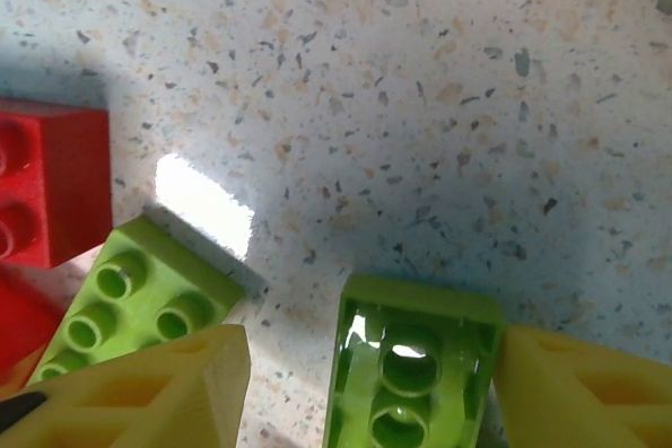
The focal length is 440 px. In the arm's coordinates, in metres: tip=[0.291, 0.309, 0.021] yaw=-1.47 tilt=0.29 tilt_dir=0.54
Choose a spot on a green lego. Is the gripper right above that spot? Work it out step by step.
Green lego: at (418, 345)
Going straight down, the gripper lands at: (369, 345)
Offset right in the image ≈ 0.010 m
Offset up in the image ≈ 0.002 m
Image right, in the arm's axes = (cos(yaw), sin(yaw)) = (cos(-1.47), sin(-1.47)) = (0.101, -0.995)
Image up, in the arm's axes = (-sin(yaw), cos(yaw)) = (0.995, 0.101)
Move = offset right × image right + offset up × image up = 0.010 × (0.101, -0.995) + 0.002 × (0.995, 0.101) = (0.003, -0.010) m
Target = tip + move = (0.291, 0.309) + (0.003, -0.010) = (0.294, 0.299) m
Length of the move = √(0.003² + (-0.010)²) = 0.010 m
Lined up (within 0.02 m)? 0.010 < 0.02, so yes
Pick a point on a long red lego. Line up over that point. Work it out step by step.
Long red lego: at (57, 217)
Going straight down, the gripper lands at: (369, 345)
Offset right in the image ≈ -0.063 m
Offset up in the image ≈ 0.029 m
Image right, in the arm's axes = (cos(yaw), sin(yaw)) = (cos(-1.47), sin(-1.47)) = (0.101, -0.995)
Image up, in the arm's axes = (-sin(yaw), cos(yaw)) = (0.995, 0.101)
Move = offset right × image right + offset up × image up = -0.063 × (0.101, -0.995) + 0.029 × (0.995, 0.101) = (0.022, 0.066) m
Target = tip + move = (0.291, 0.309) + (0.022, 0.066) = (0.313, 0.375) m
Length of the move = √(0.022² + 0.066²) = 0.070 m
Lined up to begin with (within 0.02 m)? 0.070 ≥ 0.02, so no
